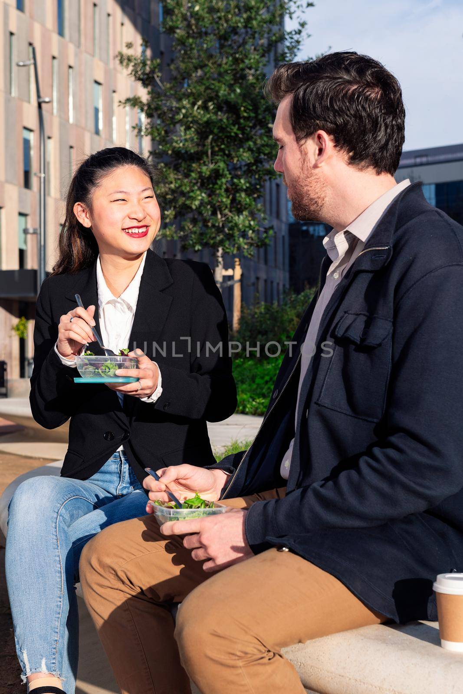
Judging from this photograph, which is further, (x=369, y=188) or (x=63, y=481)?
(x=63, y=481)

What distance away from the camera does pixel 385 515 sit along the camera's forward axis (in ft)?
6.08

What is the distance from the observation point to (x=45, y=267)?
78.9 ft

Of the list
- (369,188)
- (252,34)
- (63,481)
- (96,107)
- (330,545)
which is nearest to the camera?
(330,545)

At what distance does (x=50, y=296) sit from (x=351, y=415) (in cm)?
191

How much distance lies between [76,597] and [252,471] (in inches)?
32.7

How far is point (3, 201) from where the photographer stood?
1070 inches

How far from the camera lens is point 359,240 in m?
2.29

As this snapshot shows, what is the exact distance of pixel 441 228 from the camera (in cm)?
199

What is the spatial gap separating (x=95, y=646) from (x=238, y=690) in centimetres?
211

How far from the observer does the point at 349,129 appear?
2.20 metres

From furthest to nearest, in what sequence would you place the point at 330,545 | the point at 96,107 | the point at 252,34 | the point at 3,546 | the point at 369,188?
the point at 96,107
the point at 252,34
the point at 3,546
the point at 369,188
the point at 330,545

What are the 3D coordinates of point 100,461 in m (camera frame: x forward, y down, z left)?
(3.06, 0.46, 0.53)

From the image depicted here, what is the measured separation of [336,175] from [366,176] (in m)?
0.09

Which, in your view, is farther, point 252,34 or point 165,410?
point 252,34

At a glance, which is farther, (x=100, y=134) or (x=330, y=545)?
(x=100, y=134)

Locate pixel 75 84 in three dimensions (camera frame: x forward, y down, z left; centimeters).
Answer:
(3117, -1069, 635)

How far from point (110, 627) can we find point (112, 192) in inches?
71.8

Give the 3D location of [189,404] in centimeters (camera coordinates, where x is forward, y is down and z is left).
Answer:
(302, 23, 16)

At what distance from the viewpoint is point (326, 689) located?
6.14ft

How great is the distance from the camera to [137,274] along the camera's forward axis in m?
3.46

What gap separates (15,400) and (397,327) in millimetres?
16277

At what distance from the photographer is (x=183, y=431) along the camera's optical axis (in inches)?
125
